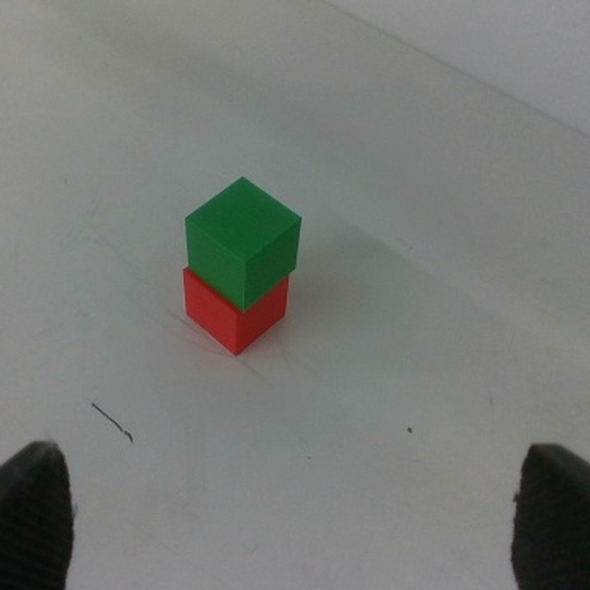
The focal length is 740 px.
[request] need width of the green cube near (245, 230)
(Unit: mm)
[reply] 70 mm
